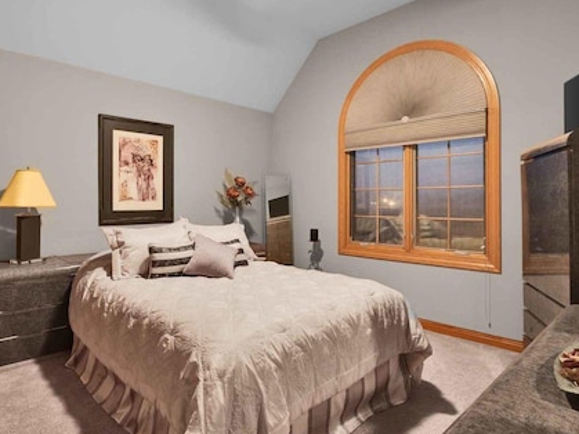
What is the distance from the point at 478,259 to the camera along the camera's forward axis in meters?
3.75

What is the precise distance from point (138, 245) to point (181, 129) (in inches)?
72.9

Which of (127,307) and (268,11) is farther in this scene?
(268,11)

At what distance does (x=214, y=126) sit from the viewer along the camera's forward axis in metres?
4.53

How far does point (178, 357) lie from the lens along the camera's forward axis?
1.63m

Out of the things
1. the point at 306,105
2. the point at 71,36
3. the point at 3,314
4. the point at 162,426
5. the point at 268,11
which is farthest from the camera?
the point at 306,105

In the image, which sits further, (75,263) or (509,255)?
(509,255)

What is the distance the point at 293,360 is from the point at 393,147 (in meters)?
2.99

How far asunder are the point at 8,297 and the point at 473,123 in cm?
413

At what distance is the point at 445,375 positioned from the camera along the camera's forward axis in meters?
2.96

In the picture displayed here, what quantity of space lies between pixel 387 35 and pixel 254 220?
8.67 feet

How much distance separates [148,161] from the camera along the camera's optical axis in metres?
3.88

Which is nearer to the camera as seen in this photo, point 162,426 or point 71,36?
point 162,426

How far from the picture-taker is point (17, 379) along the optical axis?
2.43 m

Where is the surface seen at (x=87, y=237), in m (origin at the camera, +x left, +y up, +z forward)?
(1.98, -0.20, 3.45)

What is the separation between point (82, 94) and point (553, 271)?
154 inches

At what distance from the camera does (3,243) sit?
2.92 meters

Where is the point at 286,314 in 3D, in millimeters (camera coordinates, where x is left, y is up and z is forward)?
(30, -497, 1955)

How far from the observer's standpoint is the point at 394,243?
4.32 m

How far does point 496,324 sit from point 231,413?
2935 mm

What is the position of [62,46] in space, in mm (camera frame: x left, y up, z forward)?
(2043, 1534, 3098)

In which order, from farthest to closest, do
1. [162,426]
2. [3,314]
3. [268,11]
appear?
[268,11] → [3,314] → [162,426]

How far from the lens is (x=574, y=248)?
2156 mm
